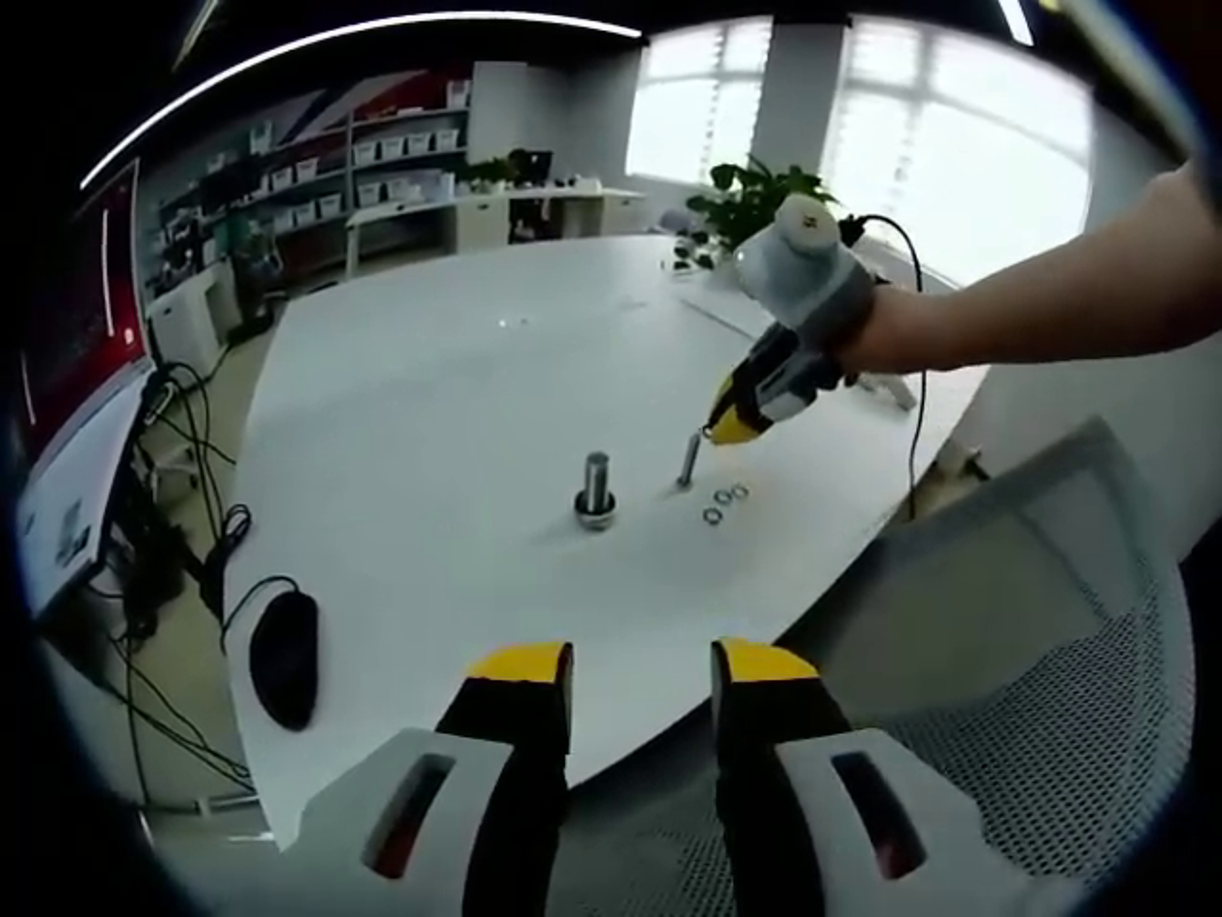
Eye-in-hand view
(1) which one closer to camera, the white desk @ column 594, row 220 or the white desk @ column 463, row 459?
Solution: The white desk @ column 463, row 459
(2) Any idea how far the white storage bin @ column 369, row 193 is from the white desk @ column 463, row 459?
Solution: 5380 millimeters
